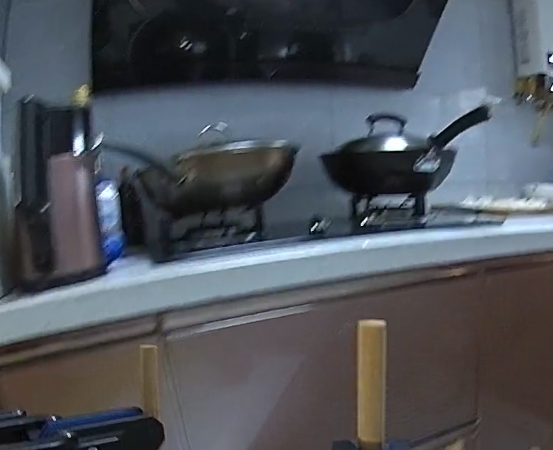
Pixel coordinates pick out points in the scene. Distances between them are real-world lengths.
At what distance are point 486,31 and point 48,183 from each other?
1.489 m

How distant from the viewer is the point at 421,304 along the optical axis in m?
0.728

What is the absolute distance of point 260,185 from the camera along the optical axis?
0.848 m

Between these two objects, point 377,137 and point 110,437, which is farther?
point 377,137

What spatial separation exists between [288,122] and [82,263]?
755 millimetres

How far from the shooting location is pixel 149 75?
1.061 meters

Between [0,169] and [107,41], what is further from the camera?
[107,41]

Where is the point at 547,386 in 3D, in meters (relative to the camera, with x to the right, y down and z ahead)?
(0.621, 0.356, 0.874)

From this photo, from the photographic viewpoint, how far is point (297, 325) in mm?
658

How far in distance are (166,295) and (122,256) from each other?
29.3 cm

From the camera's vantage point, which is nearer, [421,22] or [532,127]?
[421,22]

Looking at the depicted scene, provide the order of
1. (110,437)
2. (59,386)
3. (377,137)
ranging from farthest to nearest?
(377,137), (59,386), (110,437)

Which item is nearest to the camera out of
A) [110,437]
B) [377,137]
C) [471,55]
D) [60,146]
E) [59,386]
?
[110,437]

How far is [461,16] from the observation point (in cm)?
140.2

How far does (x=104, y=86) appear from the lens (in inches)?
40.52

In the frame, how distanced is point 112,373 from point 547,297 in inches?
33.37

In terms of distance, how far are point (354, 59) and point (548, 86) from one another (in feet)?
2.478

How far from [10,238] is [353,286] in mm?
566

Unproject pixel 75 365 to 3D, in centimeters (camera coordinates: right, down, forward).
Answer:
(-27.6, 16.9, 55.5)

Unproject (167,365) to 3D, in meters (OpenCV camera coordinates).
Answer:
(-0.155, 0.184, 0.598)

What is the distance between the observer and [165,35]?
102.5 cm

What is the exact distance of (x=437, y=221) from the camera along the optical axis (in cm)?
94.3

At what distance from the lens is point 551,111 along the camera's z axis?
1.552 metres
